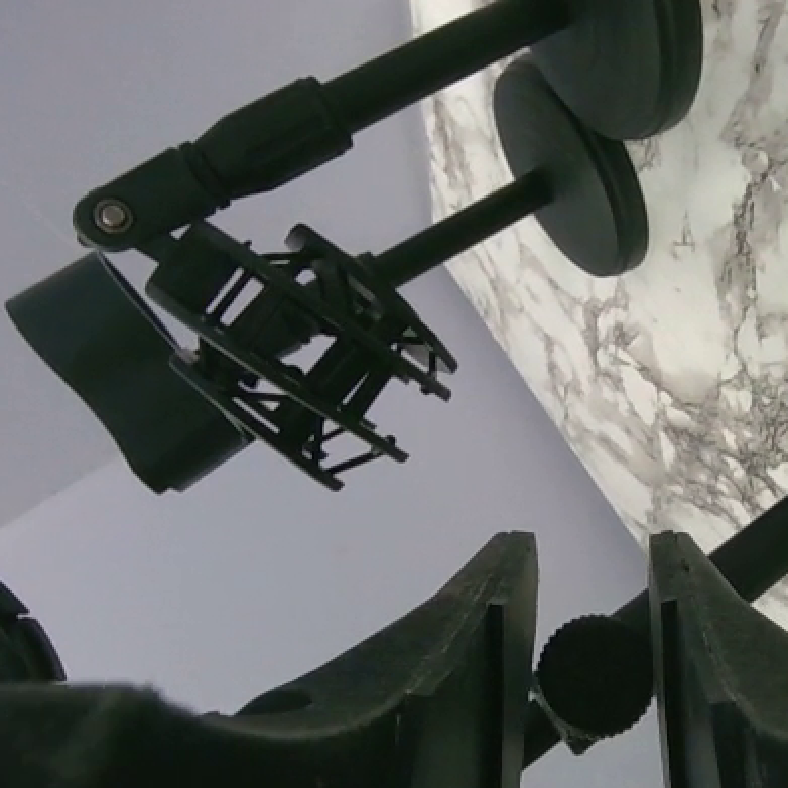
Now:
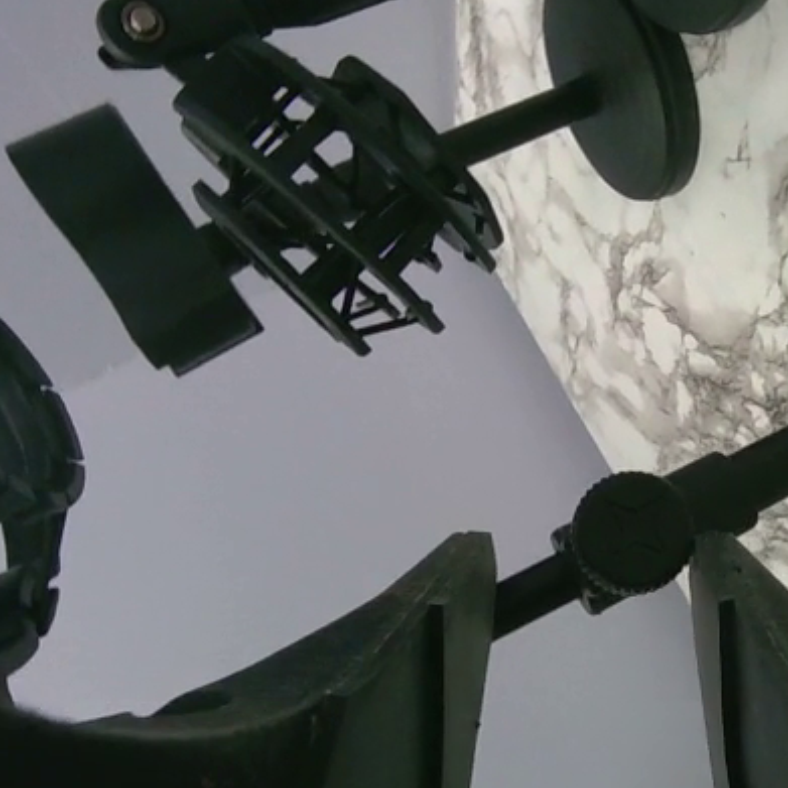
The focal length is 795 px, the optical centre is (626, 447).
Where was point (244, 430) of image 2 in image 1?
[256, 497]
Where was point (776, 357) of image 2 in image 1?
[742, 417]
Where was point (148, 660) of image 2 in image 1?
hidden
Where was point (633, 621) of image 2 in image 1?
hidden
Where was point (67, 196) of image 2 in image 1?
[63, 344]
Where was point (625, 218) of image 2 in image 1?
[593, 286]
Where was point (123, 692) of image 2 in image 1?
hidden
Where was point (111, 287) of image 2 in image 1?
[110, 422]
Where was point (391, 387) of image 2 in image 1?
hidden
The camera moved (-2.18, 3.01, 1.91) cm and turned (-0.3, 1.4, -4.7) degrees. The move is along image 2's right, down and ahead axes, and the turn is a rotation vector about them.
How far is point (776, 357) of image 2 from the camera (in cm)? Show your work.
Same point in image 1: (742, 417)
Lens distortion: small
Without the rotation = (742, 417) rotated by (0.3, -1.4, 4.7) degrees = (724, 422)
Disparity in y = 422 - 357 = 65 px
Pixels from centre = 422 - 447 = -25 px
Depth = (focal length * move down - pixels from centre * move ahead) / disparity = (795 * 3.01 - (-25) * 1.91) / 65 = (2392.95 - (-47.75)) / 65 = 2440.7 / 65 = 37.5 cm
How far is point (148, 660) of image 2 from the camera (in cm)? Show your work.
Same point in image 1: hidden, so can't triangulate
Depth by eye ≈ 67.6 cm
